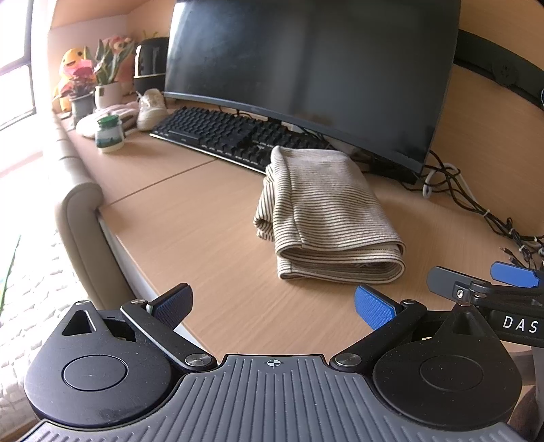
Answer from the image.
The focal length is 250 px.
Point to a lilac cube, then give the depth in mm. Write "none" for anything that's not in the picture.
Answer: none
What's the distance to the small jar near x=109, y=133 from the camera position in mm? Number only. Write "none" for anything that's not in the picture.
Answer: 485
Find a curved monitor and give the pixel. Write "none" for anything that's not in the picture.
Answer: x=306, y=68
If I drew a straight line from the shoe near x=151, y=107 to the spot at pixel x=206, y=47, how long would it be in mm? Number only. Write "none" for anything that's not in the picture.
Answer: 236
